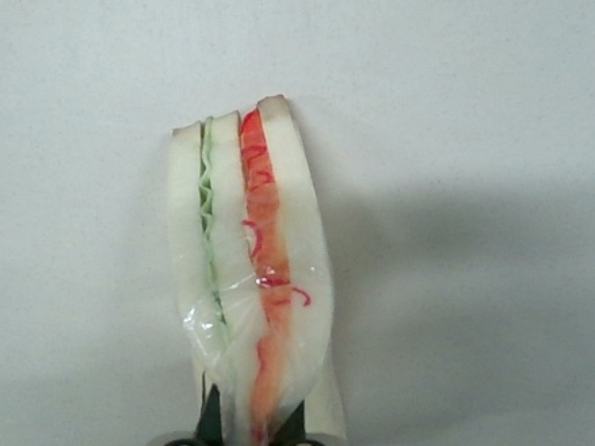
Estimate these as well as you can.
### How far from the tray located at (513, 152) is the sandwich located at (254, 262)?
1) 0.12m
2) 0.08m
1

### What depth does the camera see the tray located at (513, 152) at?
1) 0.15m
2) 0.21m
2

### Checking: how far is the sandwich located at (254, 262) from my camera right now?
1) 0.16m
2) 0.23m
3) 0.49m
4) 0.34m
1

